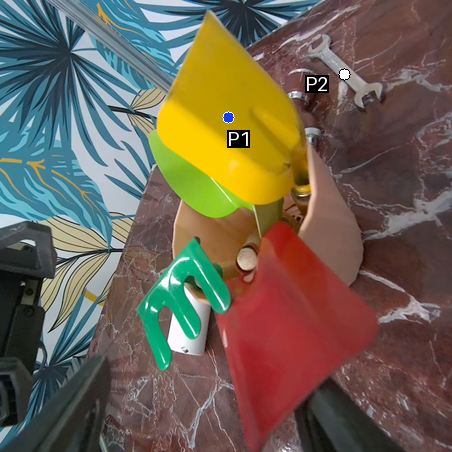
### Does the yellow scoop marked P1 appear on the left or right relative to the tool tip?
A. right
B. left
A.

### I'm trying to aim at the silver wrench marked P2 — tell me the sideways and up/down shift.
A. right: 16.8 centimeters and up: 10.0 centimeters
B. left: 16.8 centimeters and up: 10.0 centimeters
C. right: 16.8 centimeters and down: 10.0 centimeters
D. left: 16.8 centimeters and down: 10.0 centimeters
A.

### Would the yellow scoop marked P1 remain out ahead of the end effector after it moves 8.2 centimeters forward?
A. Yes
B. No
B.

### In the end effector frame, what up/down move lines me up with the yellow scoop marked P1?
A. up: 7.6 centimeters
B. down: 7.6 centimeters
A.

